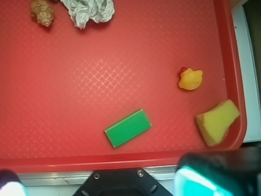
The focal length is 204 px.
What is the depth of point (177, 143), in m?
0.293
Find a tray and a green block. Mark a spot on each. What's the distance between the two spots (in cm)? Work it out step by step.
Tray: at (70, 83), depth: about 29.6 cm
Green block: at (127, 128), depth: about 28.3 cm
Offset across the image: about 10.4 cm
Depth offset = 29.6 - 28.3 = 1.3 cm
Total distance = sqrt(offset across the image^2 + depth offset^2) = sqrt(10.4^2 + 1.3^2) = 10.5 cm
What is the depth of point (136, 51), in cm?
30.2
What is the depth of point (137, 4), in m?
0.306
